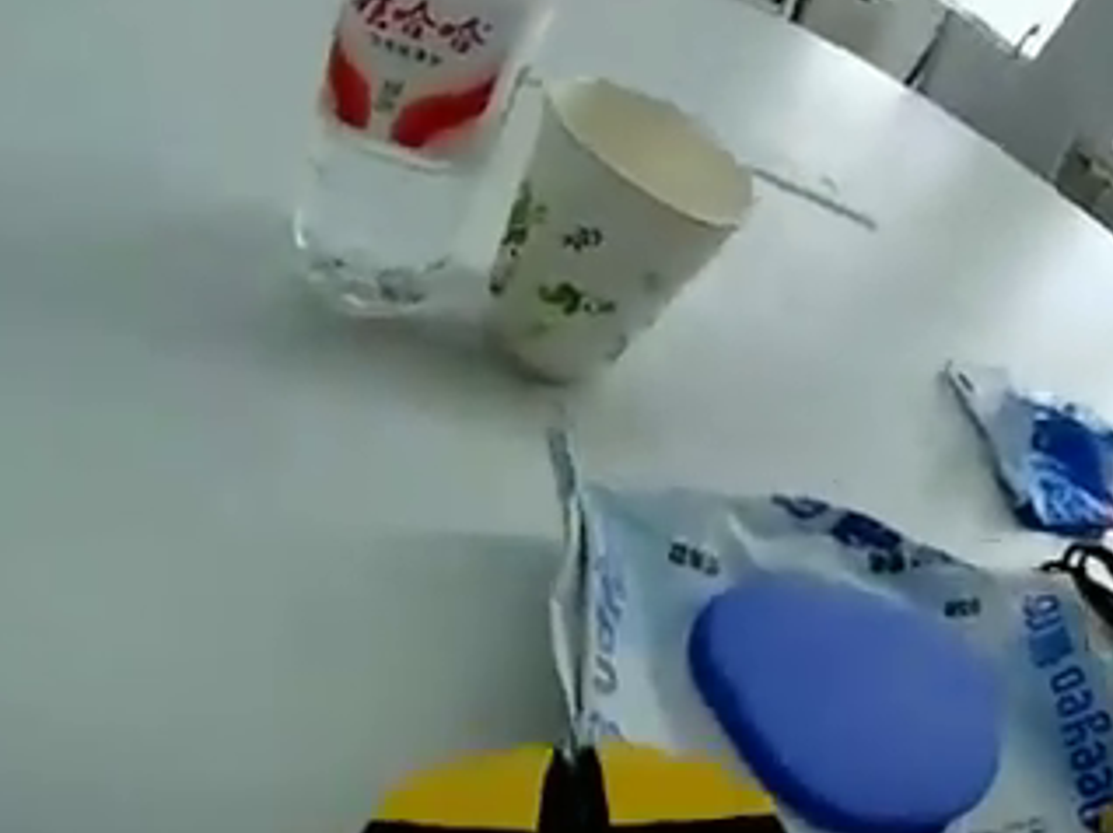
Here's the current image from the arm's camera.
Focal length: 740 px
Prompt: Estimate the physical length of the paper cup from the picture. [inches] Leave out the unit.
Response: 3.8

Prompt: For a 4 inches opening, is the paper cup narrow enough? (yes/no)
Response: yes

